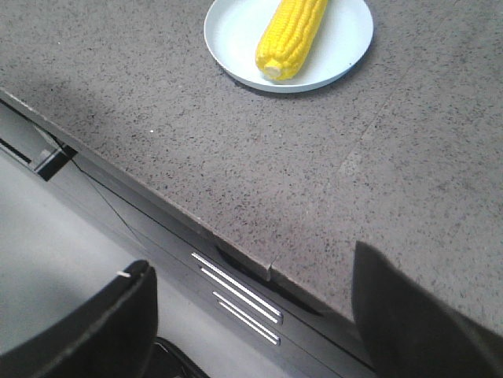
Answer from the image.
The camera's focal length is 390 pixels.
Using camera axes x right, y down, z forward, what displacement in cm would take the gripper's fingertips to the corn?

(3.1, -15.8, 25.6)

